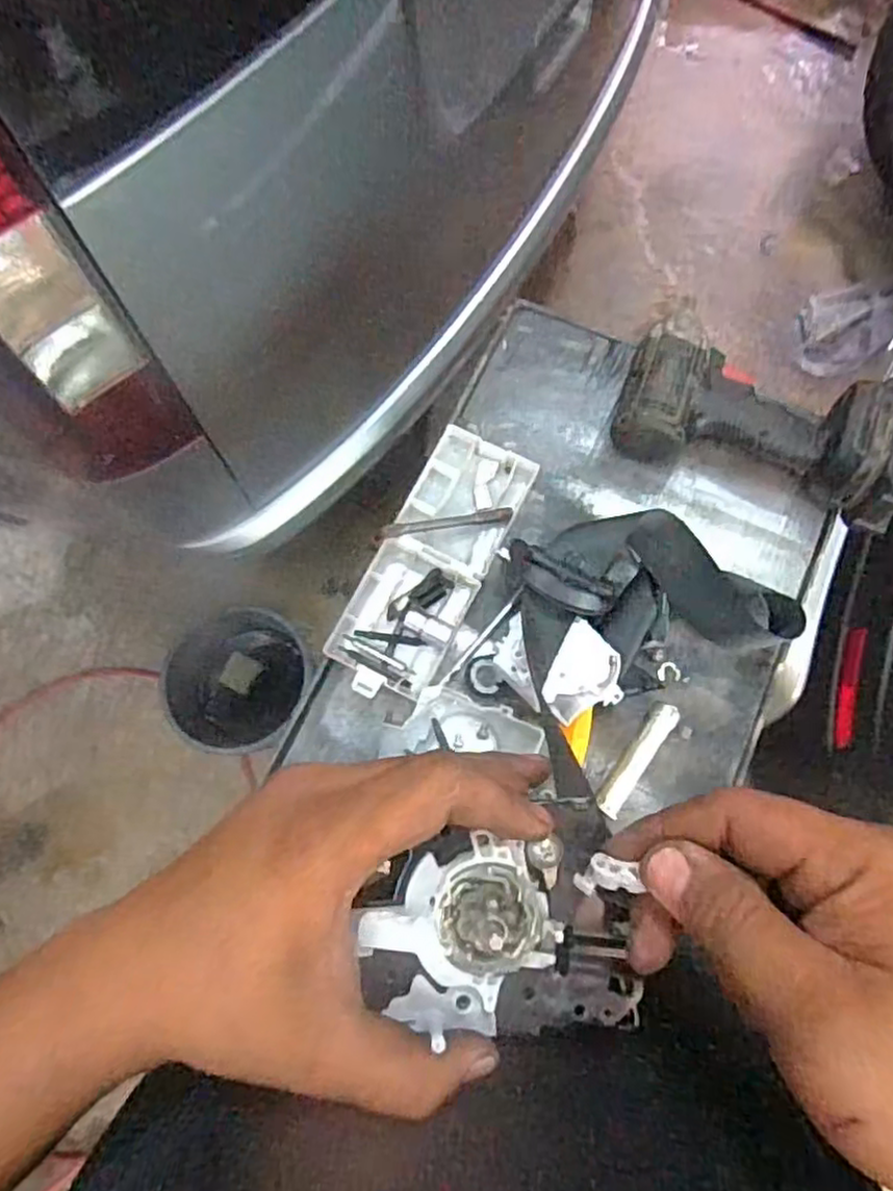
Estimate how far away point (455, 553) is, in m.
0.563
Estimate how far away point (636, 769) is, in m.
0.522
